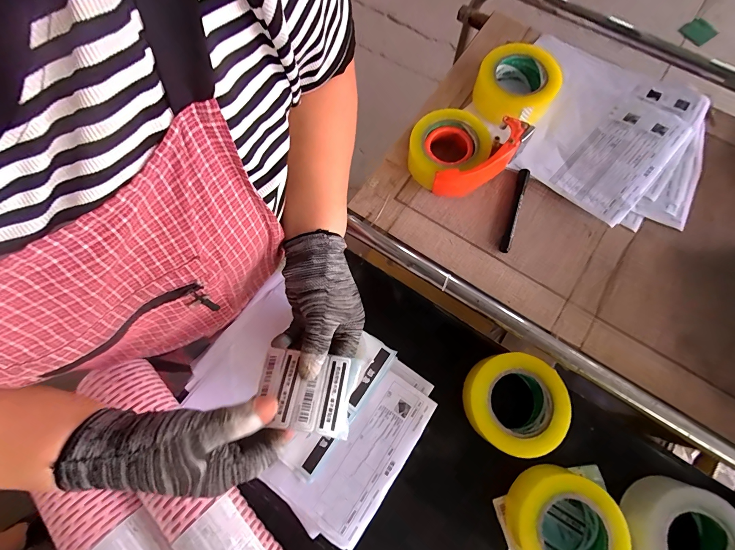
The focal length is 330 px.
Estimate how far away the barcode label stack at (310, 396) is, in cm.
30.2
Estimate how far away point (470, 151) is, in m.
0.471
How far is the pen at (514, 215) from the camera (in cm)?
48.9
